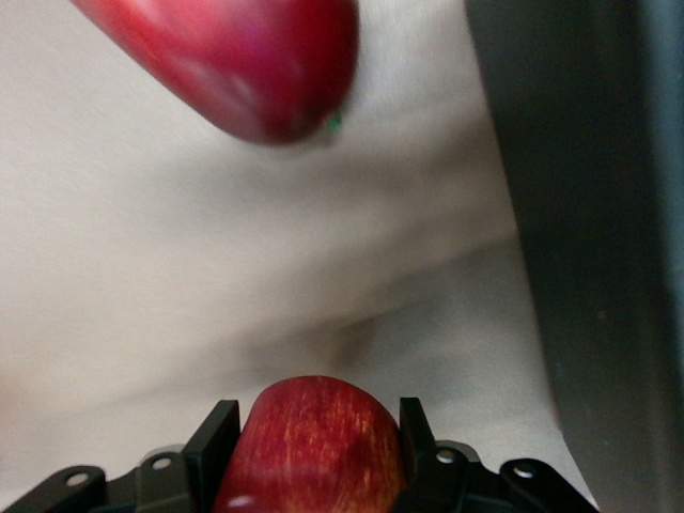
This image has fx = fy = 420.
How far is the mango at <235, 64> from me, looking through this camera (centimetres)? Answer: About 10 cm.
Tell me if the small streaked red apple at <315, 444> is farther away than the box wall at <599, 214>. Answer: yes
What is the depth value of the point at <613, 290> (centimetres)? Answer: 9 cm from the camera.
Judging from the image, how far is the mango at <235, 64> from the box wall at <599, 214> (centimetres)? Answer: roughly 9 cm
